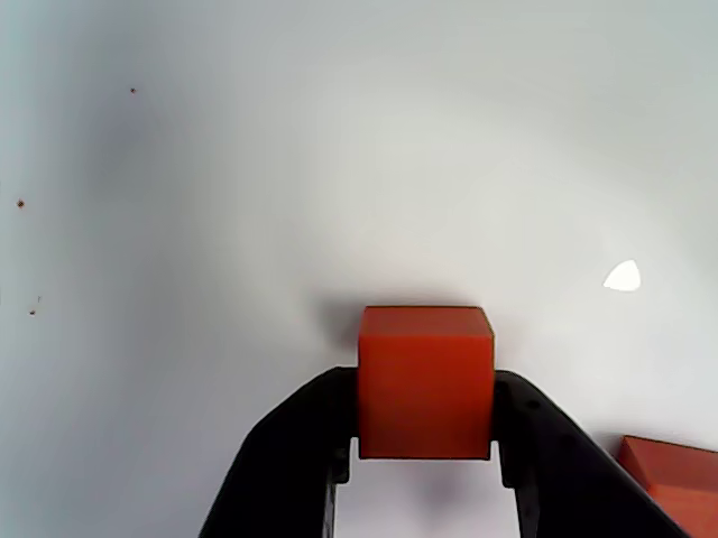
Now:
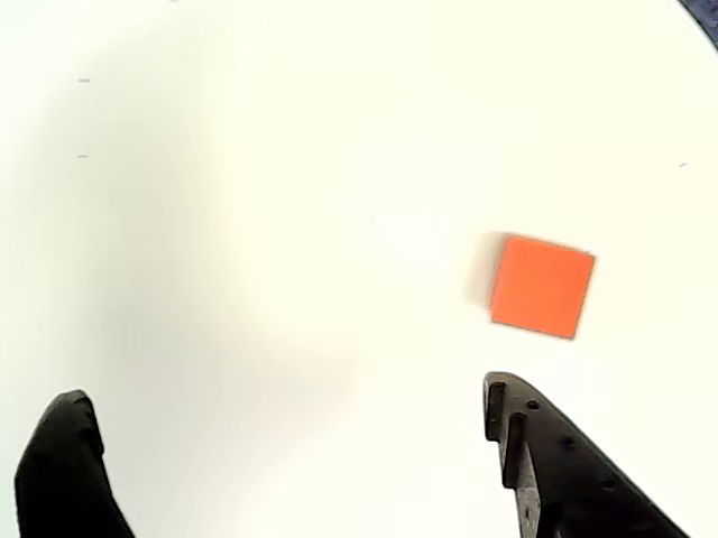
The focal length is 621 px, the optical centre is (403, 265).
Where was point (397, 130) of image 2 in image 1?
[491, 256]
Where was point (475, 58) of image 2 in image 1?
[610, 138]
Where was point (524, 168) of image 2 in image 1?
[671, 315]
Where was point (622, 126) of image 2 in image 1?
out of view
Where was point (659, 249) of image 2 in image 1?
out of view
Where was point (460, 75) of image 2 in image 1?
[589, 166]
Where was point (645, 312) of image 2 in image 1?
out of view
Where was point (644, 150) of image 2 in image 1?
out of view
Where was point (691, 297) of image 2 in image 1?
out of view
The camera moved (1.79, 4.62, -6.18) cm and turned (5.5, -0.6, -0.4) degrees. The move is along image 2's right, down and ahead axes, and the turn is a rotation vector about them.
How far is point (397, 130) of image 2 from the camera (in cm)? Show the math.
In image 1: (491, 256)
Lens distortion: small
Corrected for the turn = (491, 256) rotated by (-5.5, 0.6, 0.4) degrees = (498, 316)
Shift in y = 316 - 130 = 186 px
Pixels from centre = 316 - 265 = 51 px
Depth = (focal length · move down - pixels from centre · move ahead) / shift = (621 · 4.62 - 51 · (-6.18)) / 186 = (2869.02 - (-315.18)) / 186 = 3184.2 / 186 = 17.1 cm
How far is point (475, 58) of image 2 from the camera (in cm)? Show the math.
In image 1: (610, 138)
Lens distortion: too large to triangulate
Estimated depth ≈ 16.6 cm
